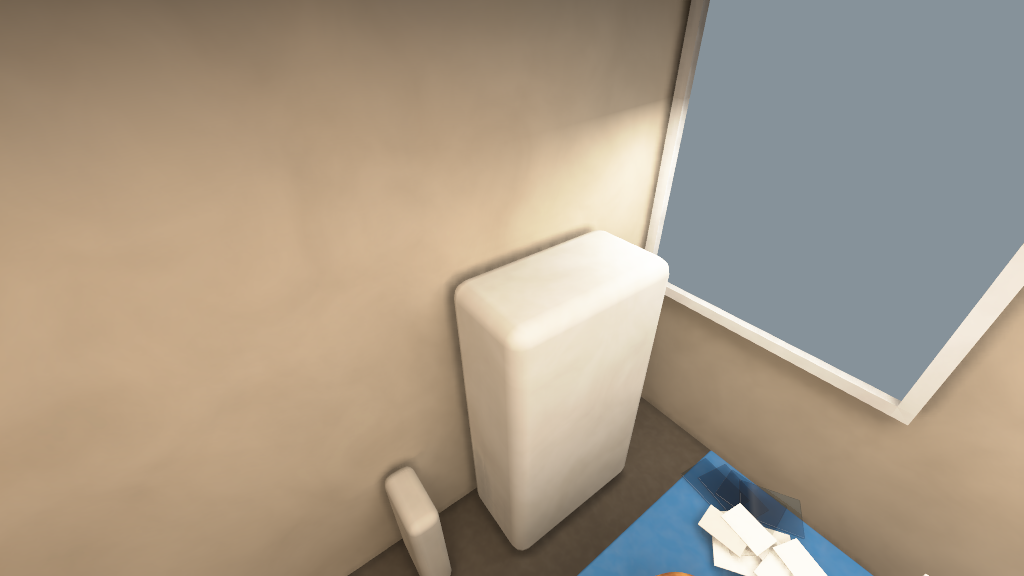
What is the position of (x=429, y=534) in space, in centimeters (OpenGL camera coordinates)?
(-31.3, -93.4, -153.6)

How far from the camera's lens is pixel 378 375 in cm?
143.1

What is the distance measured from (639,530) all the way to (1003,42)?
1614 mm

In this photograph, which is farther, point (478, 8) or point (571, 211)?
point (571, 211)

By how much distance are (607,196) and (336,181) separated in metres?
1.111

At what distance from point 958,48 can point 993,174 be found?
343mm

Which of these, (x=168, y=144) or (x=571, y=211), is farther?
(x=571, y=211)

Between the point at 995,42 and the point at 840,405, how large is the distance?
128.6cm

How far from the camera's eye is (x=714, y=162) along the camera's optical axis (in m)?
1.671

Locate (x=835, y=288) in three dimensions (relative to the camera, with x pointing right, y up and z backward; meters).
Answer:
(1.175, -0.002, -1.472)

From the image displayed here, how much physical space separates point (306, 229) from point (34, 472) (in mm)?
830

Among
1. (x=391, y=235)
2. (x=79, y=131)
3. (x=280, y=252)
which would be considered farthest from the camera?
(x=391, y=235)

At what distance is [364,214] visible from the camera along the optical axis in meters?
1.141

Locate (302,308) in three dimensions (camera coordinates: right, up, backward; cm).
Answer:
(-59.8, -5.8, -115.6)

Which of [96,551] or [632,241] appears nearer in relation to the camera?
[96,551]

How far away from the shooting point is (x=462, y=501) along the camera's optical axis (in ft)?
6.947

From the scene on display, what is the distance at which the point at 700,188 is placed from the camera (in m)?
1.760

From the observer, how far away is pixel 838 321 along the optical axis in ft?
4.925

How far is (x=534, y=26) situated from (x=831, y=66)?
3.085 feet

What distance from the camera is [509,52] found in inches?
46.57

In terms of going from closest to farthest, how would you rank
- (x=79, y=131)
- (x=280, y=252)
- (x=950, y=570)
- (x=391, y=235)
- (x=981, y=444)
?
(x=79, y=131), (x=280, y=252), (x=391, y=235), (x=981, y=444), (x=950, y=570)

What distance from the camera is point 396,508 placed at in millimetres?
1570

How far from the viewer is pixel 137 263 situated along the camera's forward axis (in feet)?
2.913
